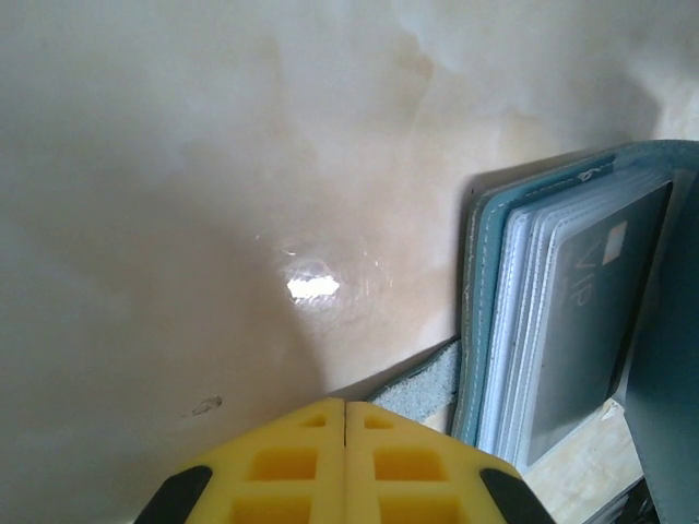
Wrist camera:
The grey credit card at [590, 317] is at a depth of 121 mm.
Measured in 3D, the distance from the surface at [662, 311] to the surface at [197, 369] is 140 mm.
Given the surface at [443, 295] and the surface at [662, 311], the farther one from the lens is the surface at [662, 311].
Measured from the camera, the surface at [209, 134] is 63 mm away.
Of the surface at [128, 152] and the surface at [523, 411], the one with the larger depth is the surface at [523, 411].
